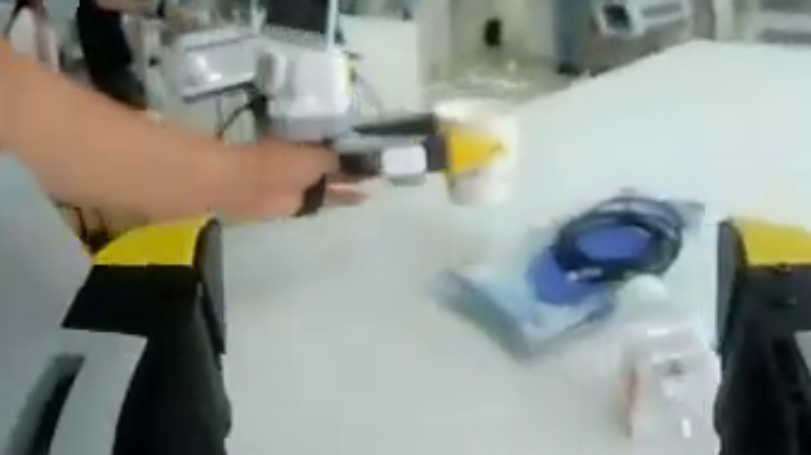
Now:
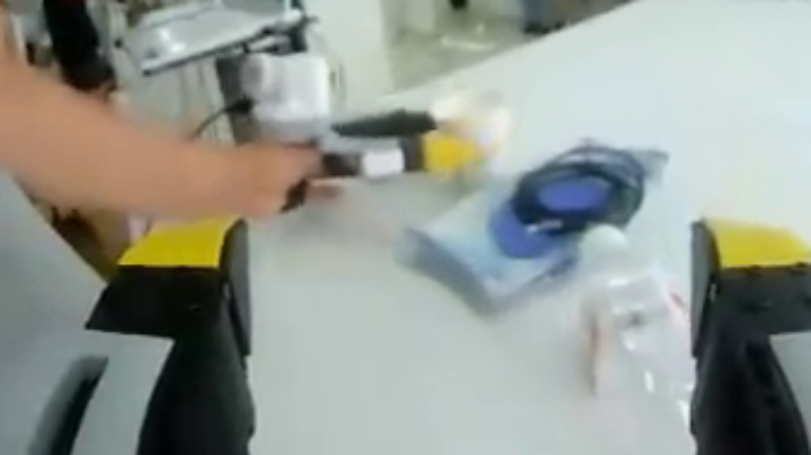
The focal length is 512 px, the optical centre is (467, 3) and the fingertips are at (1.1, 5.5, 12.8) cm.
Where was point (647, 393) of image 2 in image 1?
[684, 439]
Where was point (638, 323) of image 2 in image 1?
[678, 372]
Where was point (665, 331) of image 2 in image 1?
[703, 377]
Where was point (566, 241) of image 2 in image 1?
[605, 289]
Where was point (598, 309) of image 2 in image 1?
[636, 357]
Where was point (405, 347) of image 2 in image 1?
[440, 388]
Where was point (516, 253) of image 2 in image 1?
[554, 300]
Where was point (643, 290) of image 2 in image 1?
[683, 340]
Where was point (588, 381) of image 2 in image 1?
[624, 429]
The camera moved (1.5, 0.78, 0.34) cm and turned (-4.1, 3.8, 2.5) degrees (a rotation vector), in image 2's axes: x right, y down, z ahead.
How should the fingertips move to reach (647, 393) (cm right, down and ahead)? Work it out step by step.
Match in image 1: (684, 439)
Lens distortion: too large to triangulate
Estimated depth ≈ 15.8 cm
Right of the camera ≈ 7.6 cm
Down from the camera ≈ 16.3 cm
Offset = (right, down, depth) - fingertips = (7.6, 16.3, 15.8) - (1.1, 5.5, 12.8) = (6.5, 10.8, 3.0) cm
Would the fingertips close on that exact spot? no
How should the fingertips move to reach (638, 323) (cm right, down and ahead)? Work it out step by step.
Match in image 1: (678, 372)
Lens distortion: too large to triangulate
Estimated depth ≈ 19.6 cm
Right of the camera ≈ 8.1 cm
Down from the camera ≈ 15.0 cm
Offset = (right, down, depth) - fingertips = (8.1, 15.0, 19.6) - (1.1, 5.5, 12.8) = (7.0, 9.5, 6.8) cm
Would the fingertips close on that exact spot? no
